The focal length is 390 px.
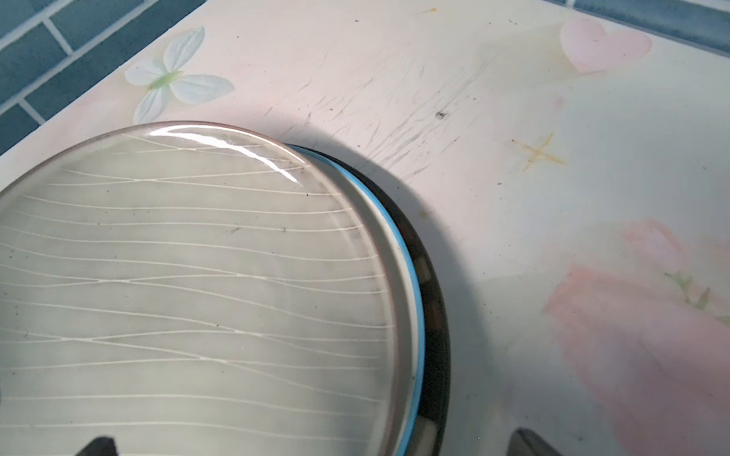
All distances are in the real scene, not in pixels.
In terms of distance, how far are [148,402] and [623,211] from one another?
0.825 feet

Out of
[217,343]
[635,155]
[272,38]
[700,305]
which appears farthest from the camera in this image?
[272,38]

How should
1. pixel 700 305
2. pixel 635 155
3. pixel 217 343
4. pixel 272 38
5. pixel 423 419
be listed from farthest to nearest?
pixel 272 38
pixel 635 155
pixel 700 305
pixel 217 343
pixel 423 419

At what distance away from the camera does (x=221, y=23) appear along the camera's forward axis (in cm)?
35.5

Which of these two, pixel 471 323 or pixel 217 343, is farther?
pixel 471 323

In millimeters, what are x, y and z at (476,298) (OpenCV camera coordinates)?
(53, 33, 208)

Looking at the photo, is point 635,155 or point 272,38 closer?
point 635,155

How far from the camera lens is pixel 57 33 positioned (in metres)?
0.330

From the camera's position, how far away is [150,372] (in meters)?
0.174

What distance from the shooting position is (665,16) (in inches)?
11.99

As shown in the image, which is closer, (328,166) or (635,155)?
(328,166)

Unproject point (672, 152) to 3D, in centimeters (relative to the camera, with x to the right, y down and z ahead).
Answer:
(16.2, -3.9, 24.2)

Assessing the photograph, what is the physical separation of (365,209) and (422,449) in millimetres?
97

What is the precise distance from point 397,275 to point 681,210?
0.151 meters

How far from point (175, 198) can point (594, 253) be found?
0.222 meters

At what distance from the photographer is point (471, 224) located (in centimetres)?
22.9

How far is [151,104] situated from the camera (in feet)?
1.015

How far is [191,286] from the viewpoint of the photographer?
0.634ft

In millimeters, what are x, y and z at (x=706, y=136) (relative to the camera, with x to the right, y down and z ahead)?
(181, -47, 245)

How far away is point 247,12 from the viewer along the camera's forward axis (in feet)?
1.181

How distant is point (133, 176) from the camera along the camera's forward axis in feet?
0.710

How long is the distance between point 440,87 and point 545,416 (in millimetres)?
197

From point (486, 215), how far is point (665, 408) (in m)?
0.105
